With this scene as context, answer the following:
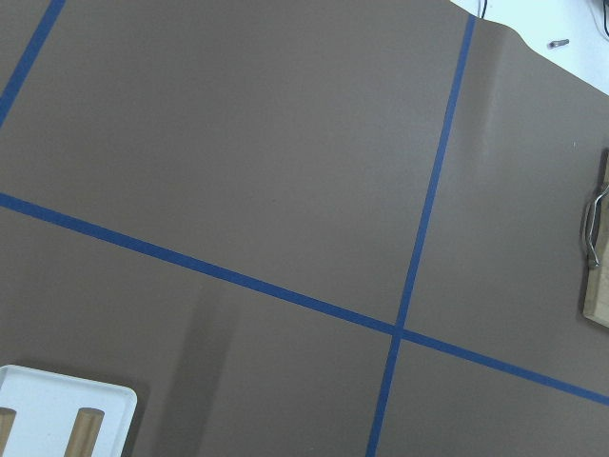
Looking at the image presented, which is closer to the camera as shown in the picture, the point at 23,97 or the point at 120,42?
the point at 23,97

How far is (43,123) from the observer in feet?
1.20

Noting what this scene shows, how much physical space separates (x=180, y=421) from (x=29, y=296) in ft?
0.51

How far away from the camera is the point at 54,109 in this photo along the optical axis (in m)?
0.37

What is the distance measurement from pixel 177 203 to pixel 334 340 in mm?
193

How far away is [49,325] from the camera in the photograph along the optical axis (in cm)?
34.6

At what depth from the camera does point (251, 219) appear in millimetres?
412

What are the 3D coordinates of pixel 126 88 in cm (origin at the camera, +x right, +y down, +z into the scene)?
(-15.8, -12.7, 39.1)

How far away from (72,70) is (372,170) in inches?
11.50

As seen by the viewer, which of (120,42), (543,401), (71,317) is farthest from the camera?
(543,401)

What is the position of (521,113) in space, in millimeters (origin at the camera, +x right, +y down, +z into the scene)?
(267, -145, 545)

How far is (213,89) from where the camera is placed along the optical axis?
16.46 inches

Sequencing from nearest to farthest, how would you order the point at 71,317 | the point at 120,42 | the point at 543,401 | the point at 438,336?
the point at 71,317, the point at 120,42, the point at 438,336, the point at 543,401

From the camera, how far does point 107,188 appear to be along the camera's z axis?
37.4 centimetres

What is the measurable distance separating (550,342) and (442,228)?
189 mm

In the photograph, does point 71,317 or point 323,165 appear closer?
point 71,317

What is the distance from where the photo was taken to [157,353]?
369mm

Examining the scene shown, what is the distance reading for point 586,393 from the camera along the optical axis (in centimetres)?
51.8

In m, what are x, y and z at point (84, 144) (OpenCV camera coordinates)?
(-0.186, -0.073, 0.373)

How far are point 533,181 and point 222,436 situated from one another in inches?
17.67

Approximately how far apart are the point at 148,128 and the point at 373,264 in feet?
0.82

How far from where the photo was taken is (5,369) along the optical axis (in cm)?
32.9

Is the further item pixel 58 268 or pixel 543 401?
pixel 543 401
